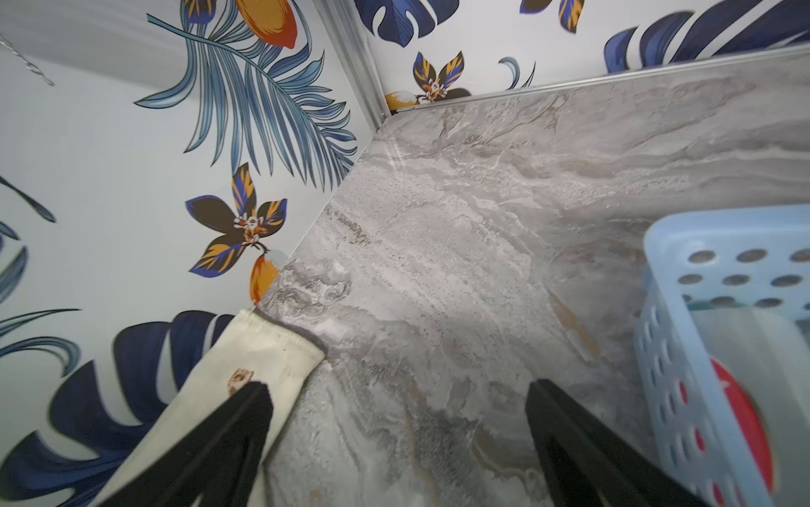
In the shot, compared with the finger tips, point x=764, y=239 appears higher.
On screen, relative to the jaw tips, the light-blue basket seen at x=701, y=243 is higher.
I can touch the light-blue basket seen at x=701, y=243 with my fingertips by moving 12.2 centimetres right, 3.4 centimetres up and 3.9 centimetres forward.
